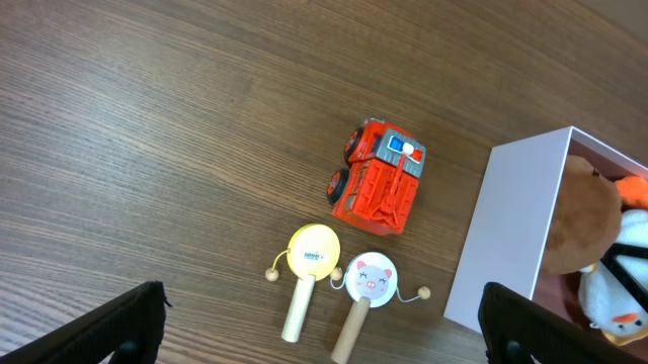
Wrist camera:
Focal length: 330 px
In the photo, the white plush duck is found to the right of the gripper.
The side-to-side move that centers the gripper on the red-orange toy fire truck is 1.4 inches to the right.
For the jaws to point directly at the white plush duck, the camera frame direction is down.
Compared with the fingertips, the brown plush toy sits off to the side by 8.6 inches to the right.
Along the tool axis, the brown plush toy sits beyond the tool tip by 6.2 inches.
